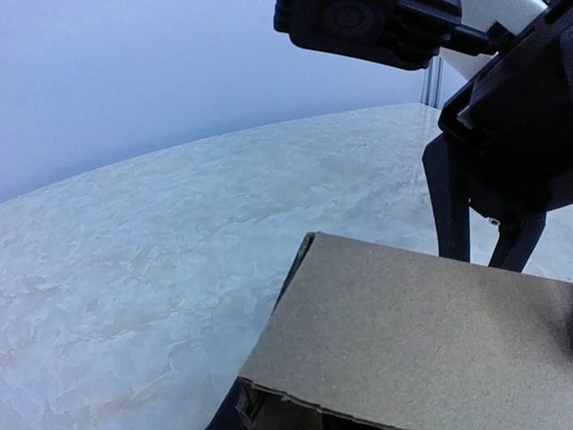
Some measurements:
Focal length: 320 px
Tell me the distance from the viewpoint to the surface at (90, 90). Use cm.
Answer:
About 32.3 centimeters from the camera.
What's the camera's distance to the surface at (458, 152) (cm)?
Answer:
I'd say 11.2 centimeters.
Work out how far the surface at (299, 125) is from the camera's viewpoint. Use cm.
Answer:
It's about 45.0 centimeters away.
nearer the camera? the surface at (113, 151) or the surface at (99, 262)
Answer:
The surface at (99, 262).
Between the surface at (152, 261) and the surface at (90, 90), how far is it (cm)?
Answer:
That's roughly 26.6 centimeters.
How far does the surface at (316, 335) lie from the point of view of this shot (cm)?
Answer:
6.0 centimeters from the camera.
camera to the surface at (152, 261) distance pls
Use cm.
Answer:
Roughly 21.4 centimeters from the viewpoint.
